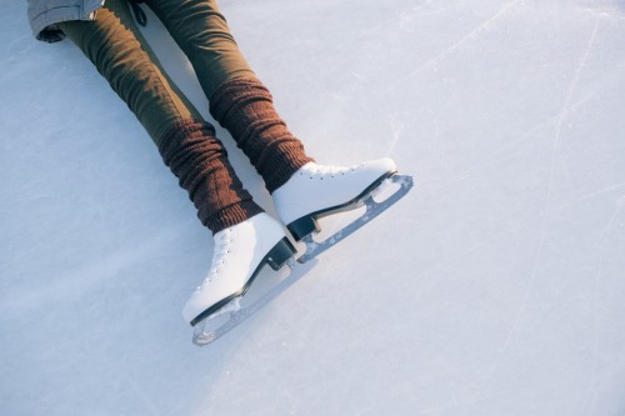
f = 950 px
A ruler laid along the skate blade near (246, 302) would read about 0.27 metres.
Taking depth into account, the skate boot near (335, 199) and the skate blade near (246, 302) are 0.30 metres apart.
